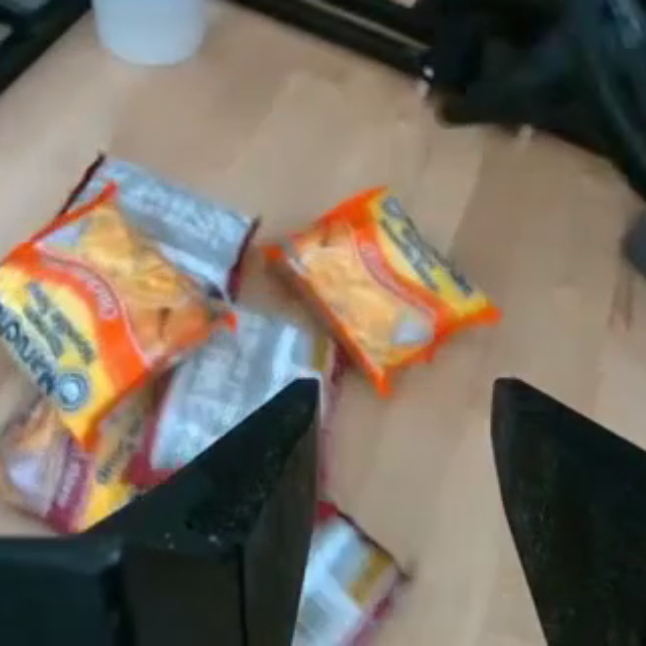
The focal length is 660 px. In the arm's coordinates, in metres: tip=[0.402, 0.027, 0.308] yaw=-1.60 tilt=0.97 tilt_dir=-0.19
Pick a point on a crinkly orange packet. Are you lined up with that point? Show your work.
Crinkly orange packet: pixel (392, 295)
Where the gripper would land, going straight down: (239, 634)
Offset right in the picture ≈ 0.082 m
Offset up in the picture ≈ 0.205 m
Picture right, in the arm's axes = (cos(yaw), sin(yaw)) = (cos(-1.60), sin(-1.60)) = (-0.029, -1.000)
Picture up, in the arm's axes = (-sin(yaw), cos(yaw)) = (1.000, -0.029)
Move = offset right × picture right + offset up × picture up = 0.082 × (-0.029, -1.000) + 0.205 × (1.000, -0.029) = (0.203, -0.088) m
New position = tip + move = (0.402, 0.027) + (0.203, -0.088) = (0.605, -0.061) m
Distance to move = √(0.203² + (-0.088)²) = 0.221 m
Lined up (within 0.02 m)? 0.221 ≥ 0.02, so no
